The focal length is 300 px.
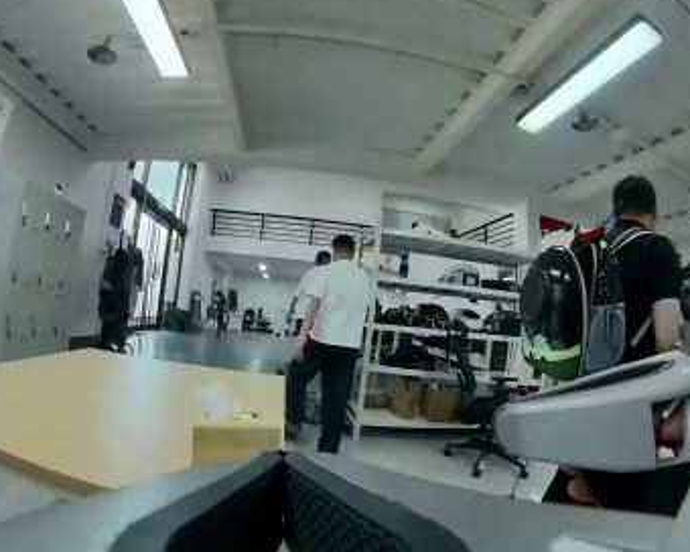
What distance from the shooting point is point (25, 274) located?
151.8cm

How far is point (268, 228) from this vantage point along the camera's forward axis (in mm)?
5109

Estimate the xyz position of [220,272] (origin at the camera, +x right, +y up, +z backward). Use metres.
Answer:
(-2.246, 0.082, -5.235)

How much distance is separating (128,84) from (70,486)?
287.7cm

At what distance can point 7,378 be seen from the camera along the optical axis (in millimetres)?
490

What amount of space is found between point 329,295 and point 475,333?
1.58 meters

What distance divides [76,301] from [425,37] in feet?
13.18

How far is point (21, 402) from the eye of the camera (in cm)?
40.9

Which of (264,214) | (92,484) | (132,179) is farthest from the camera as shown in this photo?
(264,214)

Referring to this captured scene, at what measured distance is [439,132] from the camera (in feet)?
8.93

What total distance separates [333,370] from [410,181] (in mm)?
2183

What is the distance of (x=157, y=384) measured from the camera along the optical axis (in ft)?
2.67

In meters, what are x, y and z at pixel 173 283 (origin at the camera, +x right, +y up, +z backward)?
(-2.884, -0.081, -4.657)

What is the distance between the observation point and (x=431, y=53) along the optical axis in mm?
1724

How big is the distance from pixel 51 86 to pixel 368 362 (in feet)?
11.90

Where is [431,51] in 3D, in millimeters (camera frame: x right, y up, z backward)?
(575, 1384, -1718)

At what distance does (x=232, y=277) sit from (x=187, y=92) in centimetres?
359.4

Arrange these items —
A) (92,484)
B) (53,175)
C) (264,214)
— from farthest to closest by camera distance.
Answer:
(264,214) → (53,175) → (92,484)

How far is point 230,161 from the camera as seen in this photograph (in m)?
2.95

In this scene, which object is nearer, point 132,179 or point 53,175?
point 53,175

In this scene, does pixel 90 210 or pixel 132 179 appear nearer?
pixel 90 210

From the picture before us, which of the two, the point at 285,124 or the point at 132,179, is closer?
the point at 285,124

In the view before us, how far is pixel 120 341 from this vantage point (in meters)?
2.79
